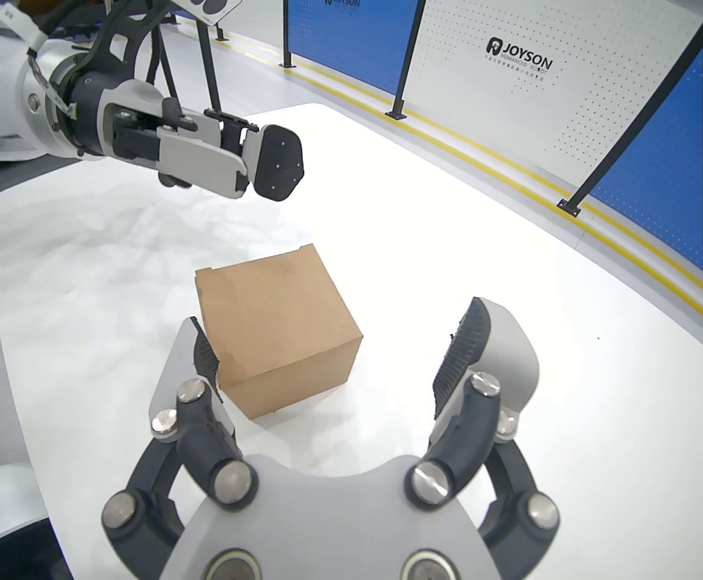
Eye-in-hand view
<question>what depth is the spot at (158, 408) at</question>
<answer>The camera is 8.4 centimetres from the spot at (158, 408).</answer>
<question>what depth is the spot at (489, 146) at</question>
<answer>The camera is 176.8 centimetres from the spot at (489, 146).</answer>
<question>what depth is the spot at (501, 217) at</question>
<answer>The camera is 38.8 centimetres from the spot at (501, 217).</answer>
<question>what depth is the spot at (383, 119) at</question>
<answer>The camera is 200.4 centimetres from the spot at (383, 119).</answer>
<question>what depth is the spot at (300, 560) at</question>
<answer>The camera is 5.1 centimetres from the spot at (300, 560).</answer>
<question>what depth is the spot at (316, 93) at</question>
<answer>The camera is 217.3 centimetres from the spot at (316, 93).</answer>
